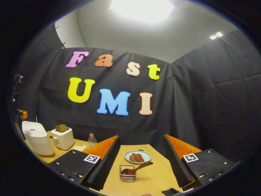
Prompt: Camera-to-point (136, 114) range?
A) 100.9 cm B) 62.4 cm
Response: A

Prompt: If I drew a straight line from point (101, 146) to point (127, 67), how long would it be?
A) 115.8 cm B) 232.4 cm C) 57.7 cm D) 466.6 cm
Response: A

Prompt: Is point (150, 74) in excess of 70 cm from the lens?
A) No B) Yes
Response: B

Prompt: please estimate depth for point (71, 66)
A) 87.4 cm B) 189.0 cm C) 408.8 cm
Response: A

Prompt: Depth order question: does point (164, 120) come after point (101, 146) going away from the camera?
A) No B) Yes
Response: B

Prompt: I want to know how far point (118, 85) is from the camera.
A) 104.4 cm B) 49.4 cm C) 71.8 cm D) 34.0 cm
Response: A

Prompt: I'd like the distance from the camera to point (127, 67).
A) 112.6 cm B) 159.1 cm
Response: A

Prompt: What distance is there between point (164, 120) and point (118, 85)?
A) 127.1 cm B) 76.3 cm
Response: B

